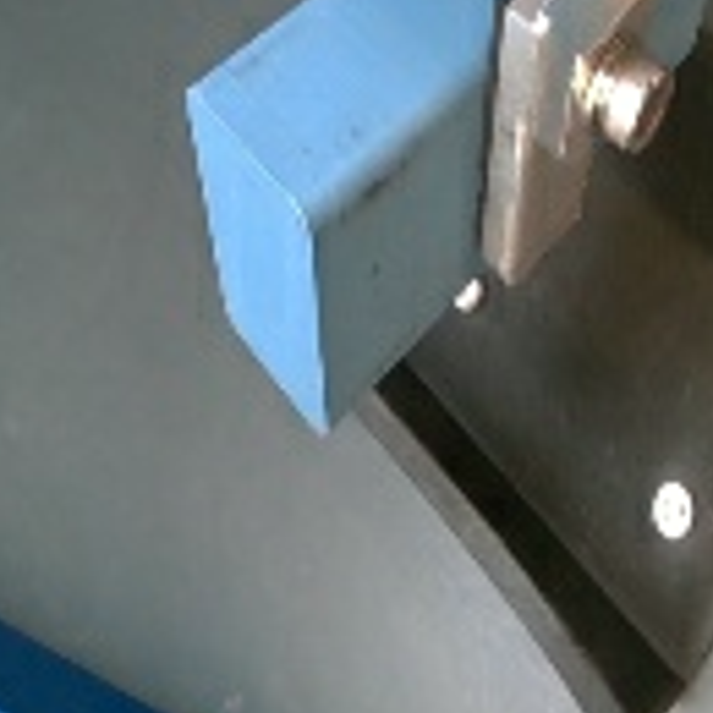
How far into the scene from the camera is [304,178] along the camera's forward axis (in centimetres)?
11.4

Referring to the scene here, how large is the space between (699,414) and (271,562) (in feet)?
0.456

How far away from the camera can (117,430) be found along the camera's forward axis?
1.052ft

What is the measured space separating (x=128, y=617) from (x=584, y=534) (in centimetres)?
16.5

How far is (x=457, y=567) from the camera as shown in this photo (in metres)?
0.254

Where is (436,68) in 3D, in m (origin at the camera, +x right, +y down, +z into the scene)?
(0.011, -0.031, 0.121)

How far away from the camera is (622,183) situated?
236mm

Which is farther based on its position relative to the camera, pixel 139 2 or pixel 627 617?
pixel 139 2

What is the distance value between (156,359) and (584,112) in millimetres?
223

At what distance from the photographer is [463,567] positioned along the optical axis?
0.832 feet

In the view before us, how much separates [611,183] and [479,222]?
11.1 cm

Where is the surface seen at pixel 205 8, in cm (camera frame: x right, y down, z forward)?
(-5.6, -9.8, 32.3)

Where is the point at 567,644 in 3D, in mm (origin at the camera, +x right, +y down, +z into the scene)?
(44, 44, 176)

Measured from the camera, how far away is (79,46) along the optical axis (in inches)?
13.86

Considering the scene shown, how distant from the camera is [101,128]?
0.342 meters

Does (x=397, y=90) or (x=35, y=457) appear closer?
(x=397, y=90)

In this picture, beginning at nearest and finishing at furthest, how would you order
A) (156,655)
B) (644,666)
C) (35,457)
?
(644,666) < (156,655) < (35,457)

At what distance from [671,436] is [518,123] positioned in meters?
0.124

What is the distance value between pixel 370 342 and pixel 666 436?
12.1 centimetres

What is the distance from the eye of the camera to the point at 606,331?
0.234 meters

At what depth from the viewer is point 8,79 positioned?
0.370 m

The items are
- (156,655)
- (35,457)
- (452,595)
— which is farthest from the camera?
(35,457)

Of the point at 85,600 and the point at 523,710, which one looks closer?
the point at 523,710
